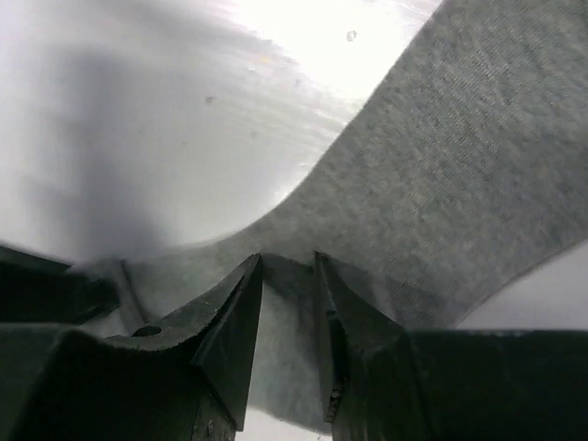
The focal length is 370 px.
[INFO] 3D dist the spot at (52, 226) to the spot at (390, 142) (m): 0.198
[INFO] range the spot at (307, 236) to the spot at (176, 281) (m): 0.077
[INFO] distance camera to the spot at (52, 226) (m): 0.216
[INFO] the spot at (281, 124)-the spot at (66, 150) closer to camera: spot at (281, 124)
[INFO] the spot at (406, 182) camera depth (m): 0.133
